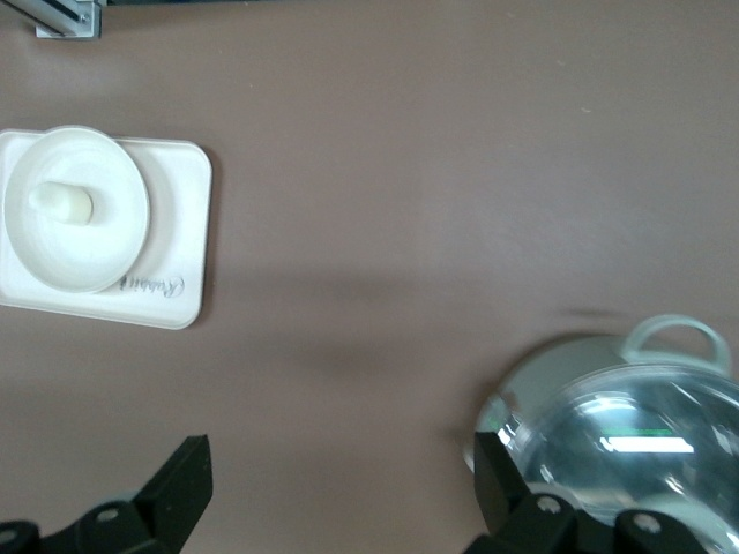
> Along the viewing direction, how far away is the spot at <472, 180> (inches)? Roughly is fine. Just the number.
19
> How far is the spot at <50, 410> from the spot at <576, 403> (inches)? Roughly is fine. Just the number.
25
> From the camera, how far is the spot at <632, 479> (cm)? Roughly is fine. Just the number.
41
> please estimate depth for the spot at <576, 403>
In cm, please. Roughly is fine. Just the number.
36
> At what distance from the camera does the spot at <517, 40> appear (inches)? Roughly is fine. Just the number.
18
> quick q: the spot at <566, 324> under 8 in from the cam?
no
